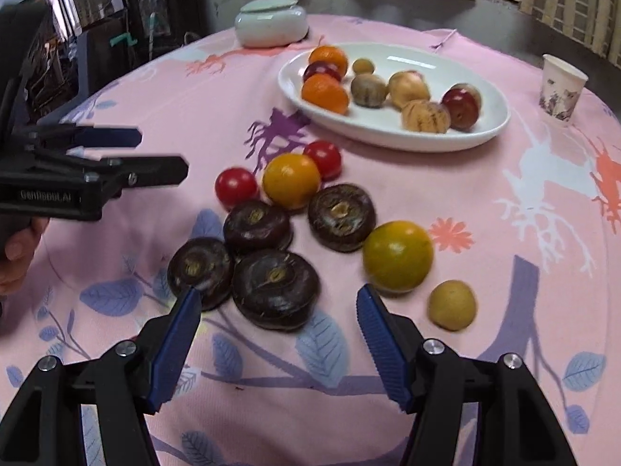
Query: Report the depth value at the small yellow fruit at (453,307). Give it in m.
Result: About 0.121 m.
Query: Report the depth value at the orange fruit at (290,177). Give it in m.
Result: About 0.177 m.
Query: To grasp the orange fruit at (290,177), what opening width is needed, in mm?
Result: Maybe 35 mm.
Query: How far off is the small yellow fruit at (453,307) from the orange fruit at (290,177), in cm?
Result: That's roughly 12.0 cm.
